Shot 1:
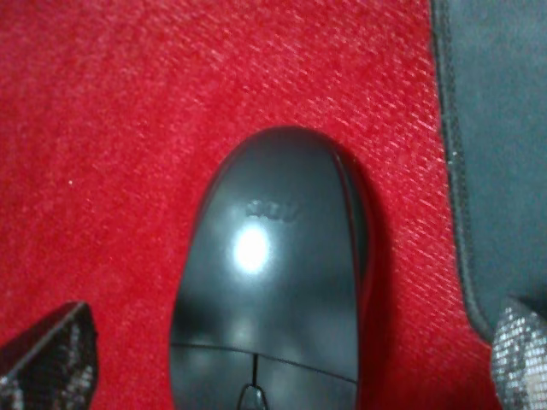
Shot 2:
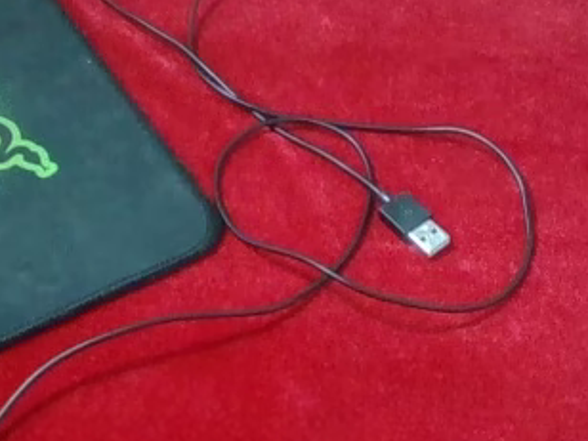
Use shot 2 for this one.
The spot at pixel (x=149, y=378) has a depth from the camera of 42.2 centimetres.
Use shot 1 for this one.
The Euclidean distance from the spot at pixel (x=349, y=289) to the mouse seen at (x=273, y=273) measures 2.0 centimetres.
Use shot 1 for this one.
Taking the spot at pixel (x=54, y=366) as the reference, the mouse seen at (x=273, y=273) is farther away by 3.6 centimetres.
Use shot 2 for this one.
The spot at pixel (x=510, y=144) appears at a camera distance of 49.7 centimetres.
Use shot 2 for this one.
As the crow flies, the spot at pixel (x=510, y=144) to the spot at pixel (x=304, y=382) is 15.0 centimetres.
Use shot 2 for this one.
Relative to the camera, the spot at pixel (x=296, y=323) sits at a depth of 43.7 centimetres.
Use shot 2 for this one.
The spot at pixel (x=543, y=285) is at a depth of 44.5 centimetres.
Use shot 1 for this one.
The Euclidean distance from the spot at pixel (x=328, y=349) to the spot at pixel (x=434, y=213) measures 5.2 centimetres.
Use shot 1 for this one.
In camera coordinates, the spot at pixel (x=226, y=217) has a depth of 14.0 centimetres.
